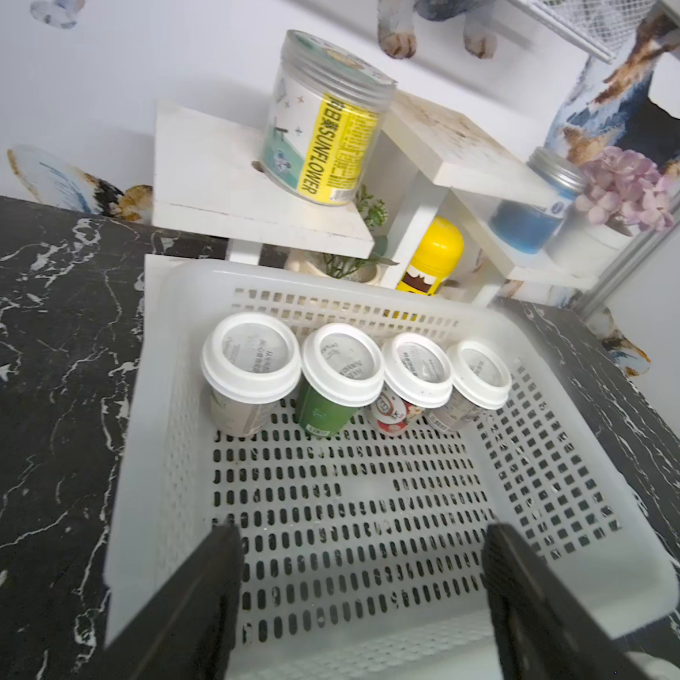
Question: Which word wrongly describes where the yellow bottle at (438, 253) is relative to the yogurt cup at (249, 350), right or left?
Answer: left

Question: Splitting the image with a vertical line between the yellow bottle at (438, 253) and the yogurt cup at (249, 350), is the yellow bottle at (438, 253) in the left or right part?
Answer: right

Question: Which would a lidar pulse from the camera bounce back from later: the yogurt cup at (249, 350) or the yellow bottle at (438, 253)?
Answer: the yellow bottle

